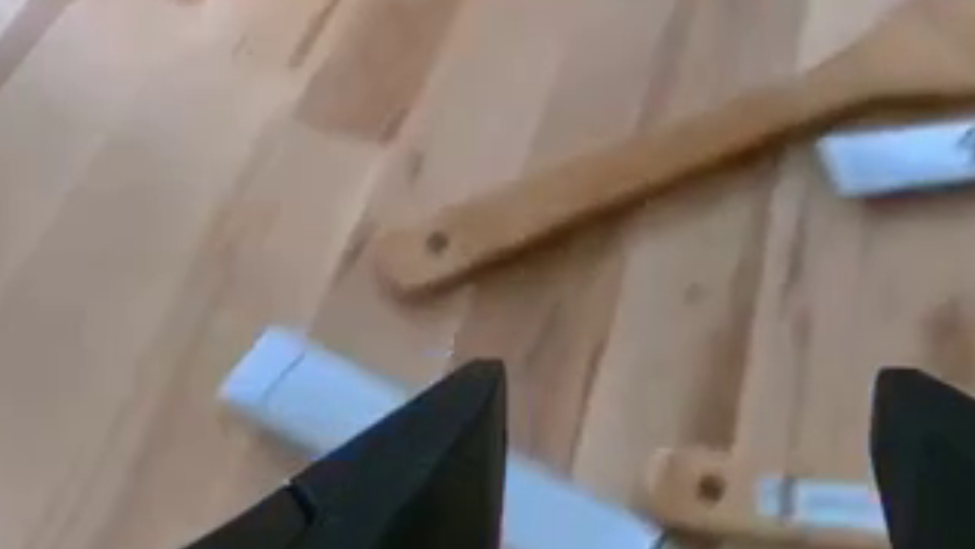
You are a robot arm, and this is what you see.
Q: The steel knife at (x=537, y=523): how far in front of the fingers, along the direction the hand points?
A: 13.0 centimeters
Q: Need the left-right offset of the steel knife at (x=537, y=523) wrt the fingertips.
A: Left: 2.9 centimeters
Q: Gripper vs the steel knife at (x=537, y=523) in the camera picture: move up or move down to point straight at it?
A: Down
